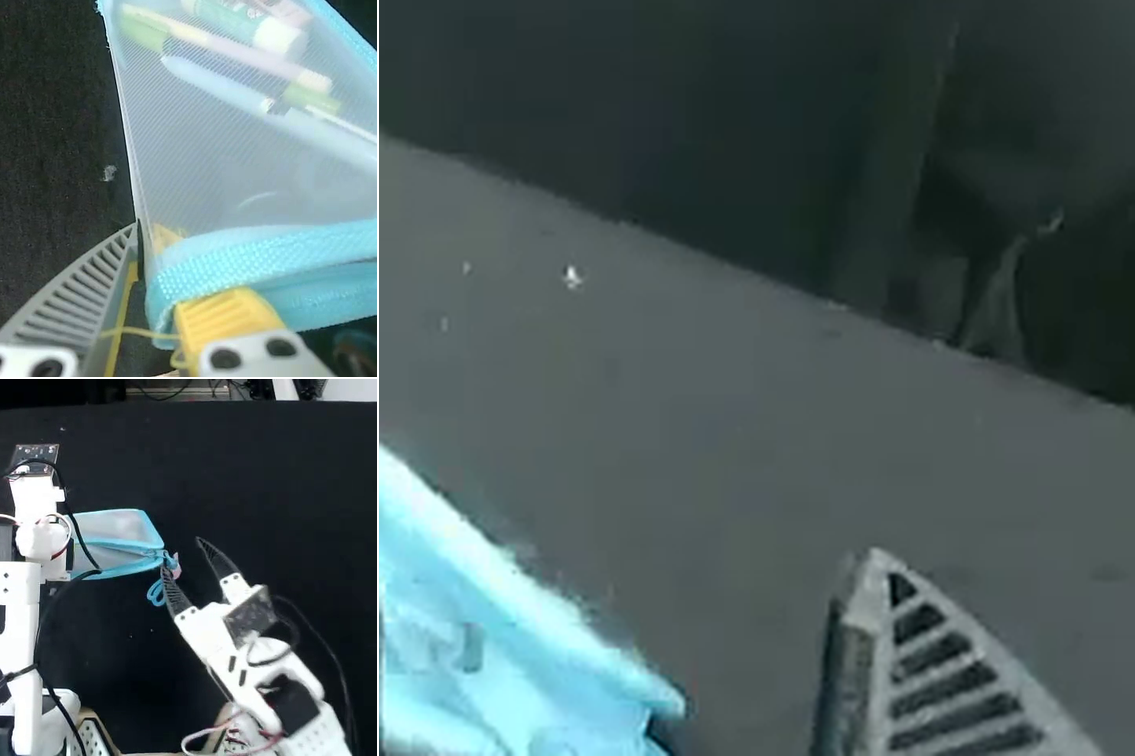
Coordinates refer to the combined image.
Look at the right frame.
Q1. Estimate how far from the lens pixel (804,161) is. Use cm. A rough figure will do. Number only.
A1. 73

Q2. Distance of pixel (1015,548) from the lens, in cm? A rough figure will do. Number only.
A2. 42

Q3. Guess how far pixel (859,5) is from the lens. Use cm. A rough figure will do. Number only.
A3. 66

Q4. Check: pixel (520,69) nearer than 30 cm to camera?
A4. no

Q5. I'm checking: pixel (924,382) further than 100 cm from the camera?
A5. no

